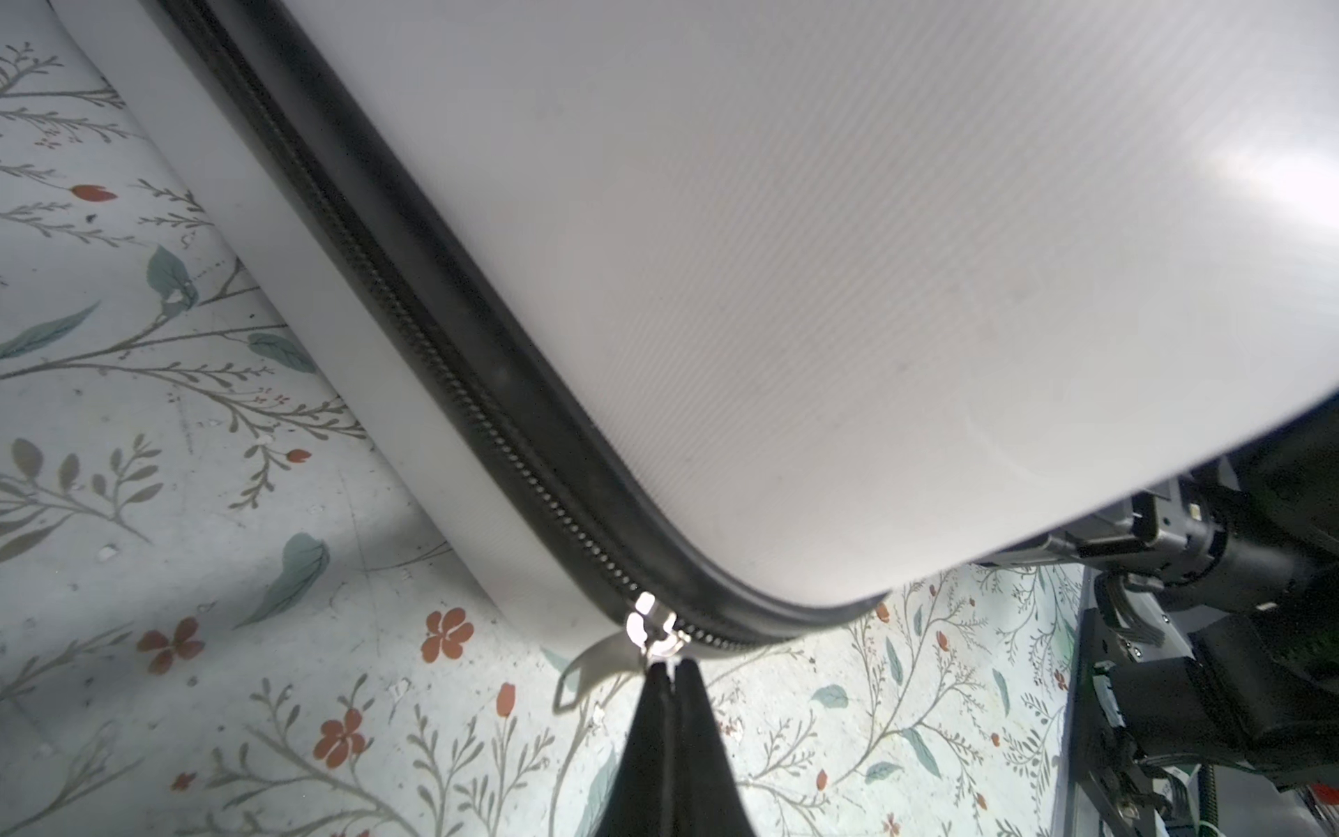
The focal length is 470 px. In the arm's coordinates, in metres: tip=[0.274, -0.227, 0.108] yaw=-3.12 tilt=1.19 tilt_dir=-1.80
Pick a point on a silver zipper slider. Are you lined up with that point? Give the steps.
Silver zipper slider: at (648, 640)
Spot straight below the gripper: (522, 738)
Gap right in the image: about -0.008 m (measured in the arm's xy plane; from this camera angle, the point appears right of the landing spot)
Gap up in the image: about 0.006 m
Image right, in the arm's axes = (cos(yaw), sin(yaw)) = (cos(-3.12), sin(-3.12)) = (-1.000, -0.022)
Image up, in the arm's axes = (-sin(yaw), cos(yaw)) = (0.022, -1.000)
Move = gap right * image right + gap up * image up = -0.008 * (-1.000, -0.022) + 0.006 * (0.022, -1.000) = (0.008, -0.006) m
Goal = tip + move = (0.274, -0.227) + (0.008, -0.006) = (0.282, -0.233) m
Distance to move = sqrt(0.008^2 + (-0.006)^2) = 0.010 m
Lined up (within 0.02 m)? 0.010 < 0.02, so yes
